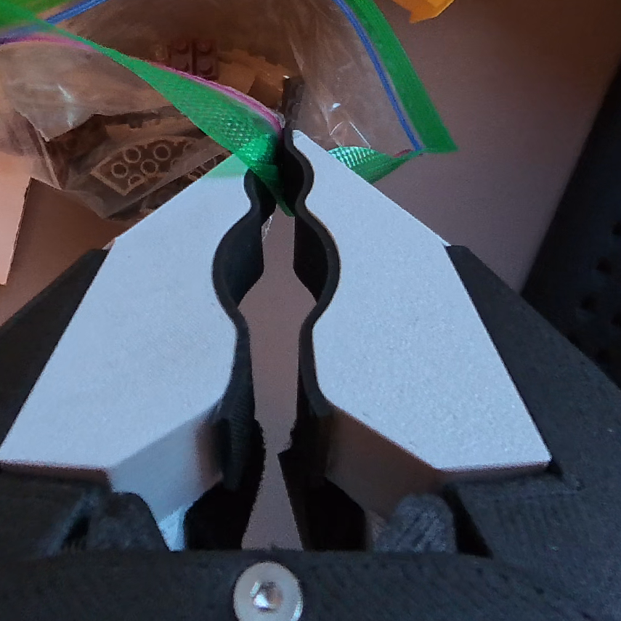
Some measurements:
Input: Estimate the camera's range to the surface at column 273, row 346. Tell me briefly.
Output: Roughly 29.0 cm from the viewpoint.
Input: What distance is the surface at column 549, row 152 from the camera at? Tell me briefly.
Output: That's 31.4 cm.
Input: What's the depth to the surface at column 104, row 329? Tell me briefly.
Output: It's 8.2 cm away.
Input: How far into the scene is the surface at column 519, row 358, counting from the camera? Tell me briefly.
Output: 8.1 cm from the camera.
Input: Between the surface at column 452, row 117 and the surface at column 496, row 474, which is nearer the lens? Tell me briefly.
Output: Looks like the surface at column 496, row 474.
Input: Quick one: depth of the surface at column 493, row 474? Tell me briefly.
Output: Maybe 7.0 cm.
